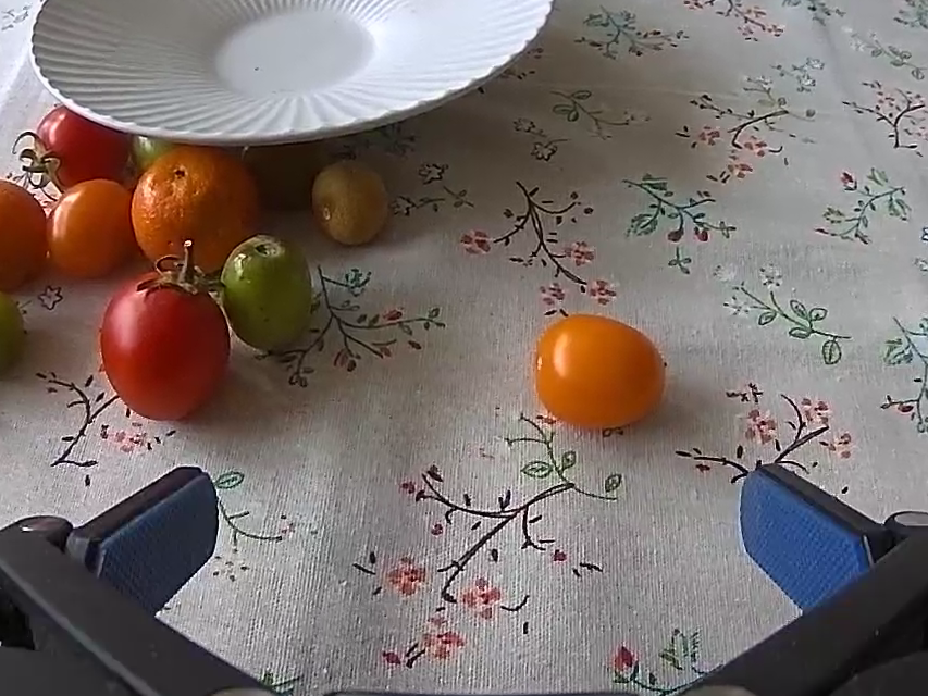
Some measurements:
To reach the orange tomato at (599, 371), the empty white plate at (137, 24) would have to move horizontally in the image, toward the right.
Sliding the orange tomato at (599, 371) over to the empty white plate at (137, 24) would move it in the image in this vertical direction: up.
